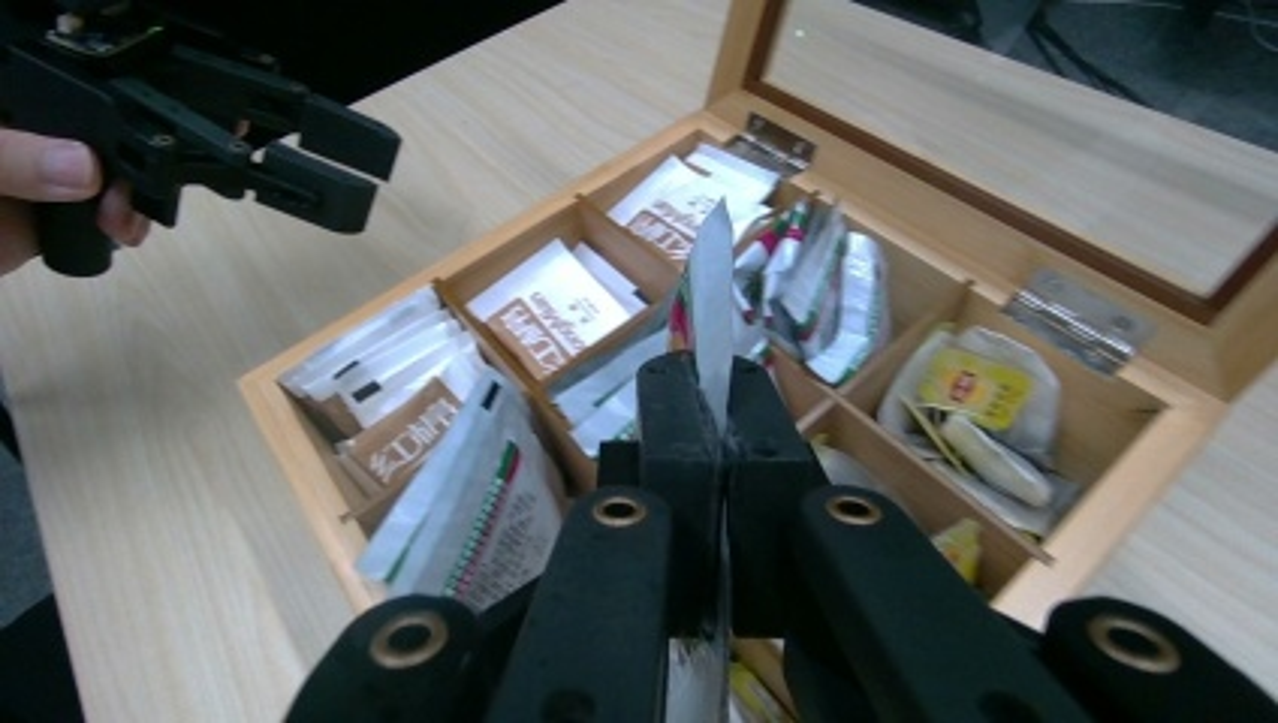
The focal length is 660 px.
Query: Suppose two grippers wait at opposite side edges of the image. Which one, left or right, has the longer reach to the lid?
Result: left
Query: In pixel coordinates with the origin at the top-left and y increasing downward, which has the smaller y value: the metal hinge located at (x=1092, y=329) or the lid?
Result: the lid
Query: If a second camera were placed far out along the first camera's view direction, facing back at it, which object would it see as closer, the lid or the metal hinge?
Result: the lid
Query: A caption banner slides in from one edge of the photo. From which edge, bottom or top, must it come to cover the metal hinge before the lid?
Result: bottom
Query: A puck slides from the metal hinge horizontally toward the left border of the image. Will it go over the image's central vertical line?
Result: yes
